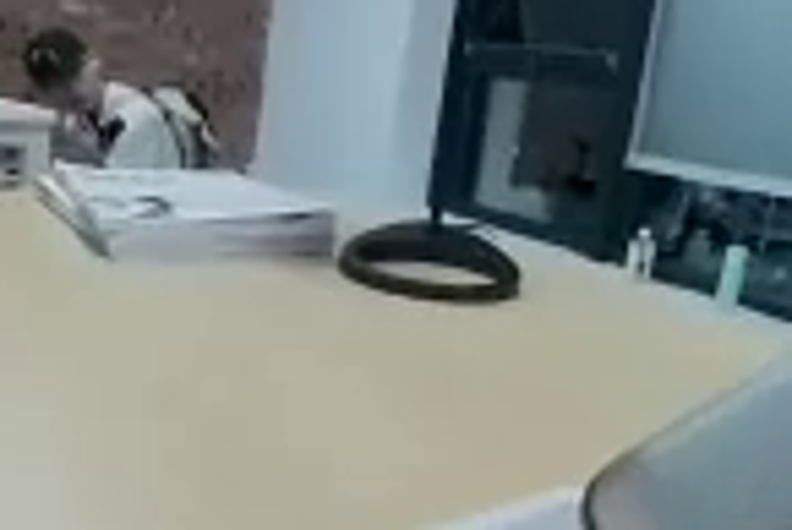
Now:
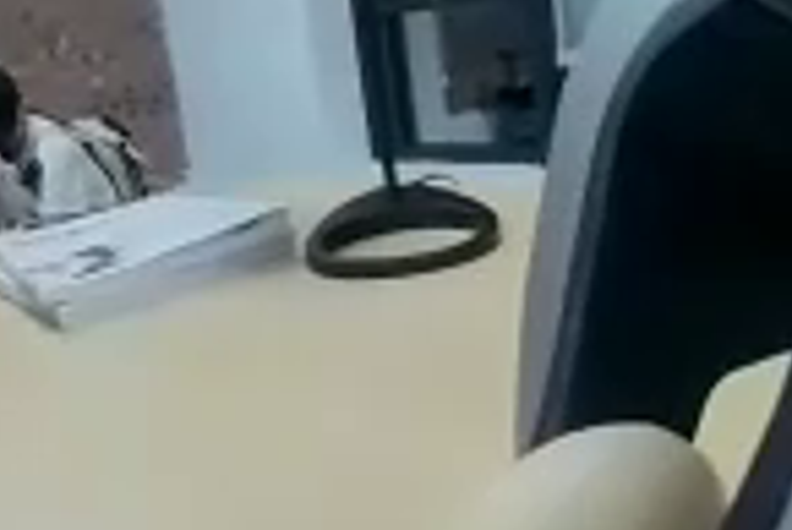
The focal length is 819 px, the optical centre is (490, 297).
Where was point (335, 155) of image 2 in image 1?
[393, 185]
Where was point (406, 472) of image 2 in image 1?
[375, 452]
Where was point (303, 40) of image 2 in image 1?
[393, 77]
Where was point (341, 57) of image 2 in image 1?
[425, 101]
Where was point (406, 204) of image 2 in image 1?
[443, 241]
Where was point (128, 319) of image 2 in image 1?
[169, 268]
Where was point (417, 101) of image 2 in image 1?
[485, 162]
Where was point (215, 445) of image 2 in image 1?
[218, 388]
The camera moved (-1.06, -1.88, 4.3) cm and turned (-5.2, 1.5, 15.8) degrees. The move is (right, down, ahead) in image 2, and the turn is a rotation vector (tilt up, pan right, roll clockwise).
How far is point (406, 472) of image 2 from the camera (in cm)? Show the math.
Same point in image 1: (375, 452)
Lens distortion: small
With the camera's turn undone = (375, 452) rotated by (5.2, -1.5, -15.8) degrees = (391, 405)
Parallax in y = 405 - 472 = -67 px
Pixels from centre = 405 - 297 = 108 px
Depth = (focal length × move down - pixels from centre × move ahead) / parallax = (819 × (-1.88) - 108 × 4.3) / (-67) = (-1539.72 - 464.4) / (-67) = -2004.12 / (-67) = 29.9 cm
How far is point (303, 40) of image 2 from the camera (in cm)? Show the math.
Same point in image 1: (393, 77)
Lens distortion: too large to triangulate
Depth by eye ≈ 320.0 cm
